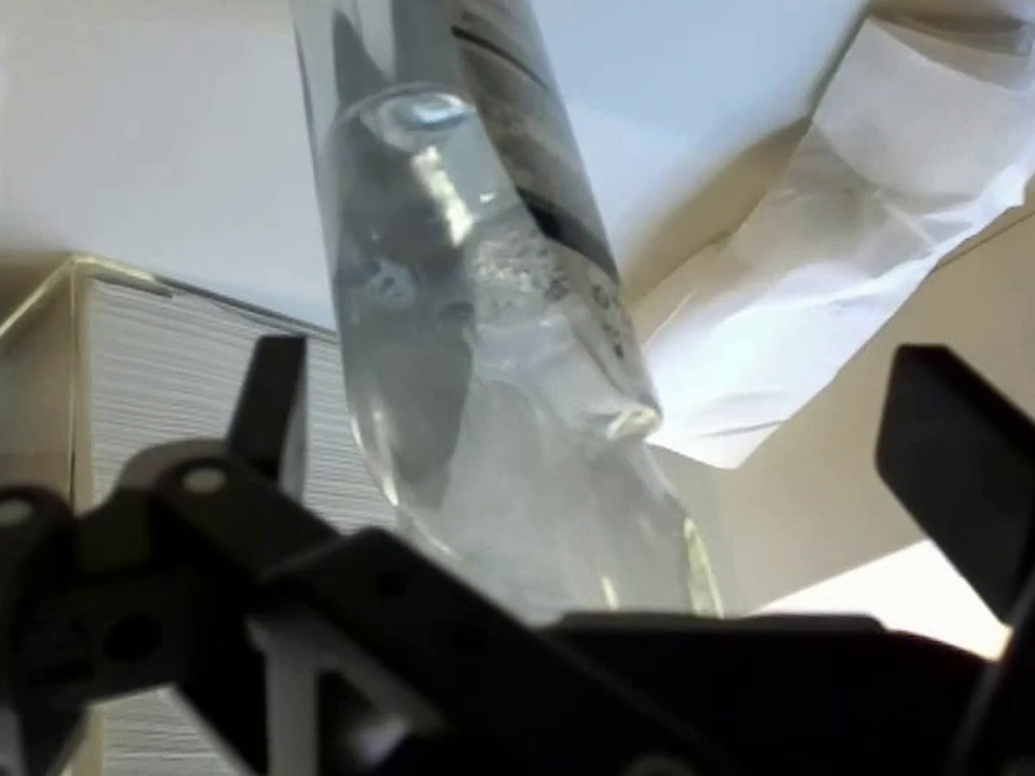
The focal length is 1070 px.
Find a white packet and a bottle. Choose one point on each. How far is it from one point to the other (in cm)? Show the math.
White packet: pixel (946, 113), depth ≈ 31.8 cm
Bottle: pixel (497, 379), depth ≈ 16.6 cm
Gap across the image ≈ 16.0 cm
Depth gap = 31.8 - 16.6 = 15.2 cm
Straight-line distance = sqrt(gap across the image^2 + depth gap^2) = sqrt(16.0^2 + 15.2^2) = 22.1 cm
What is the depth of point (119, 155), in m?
0.324
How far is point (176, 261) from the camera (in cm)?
37.4
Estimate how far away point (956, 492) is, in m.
0.139
